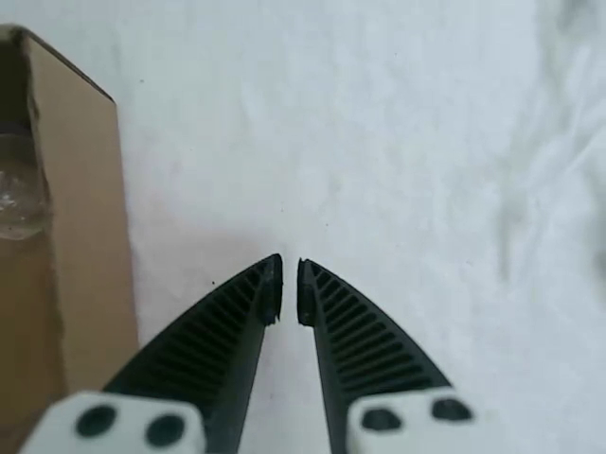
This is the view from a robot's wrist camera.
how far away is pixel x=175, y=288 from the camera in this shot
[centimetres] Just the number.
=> 15.8
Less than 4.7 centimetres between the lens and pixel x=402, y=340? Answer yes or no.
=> no
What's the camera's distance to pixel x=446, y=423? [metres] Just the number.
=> 0.076
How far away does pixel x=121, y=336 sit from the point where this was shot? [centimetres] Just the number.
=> 13.9
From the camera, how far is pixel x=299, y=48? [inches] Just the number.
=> 6.6
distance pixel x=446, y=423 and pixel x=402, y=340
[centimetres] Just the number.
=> 2.6
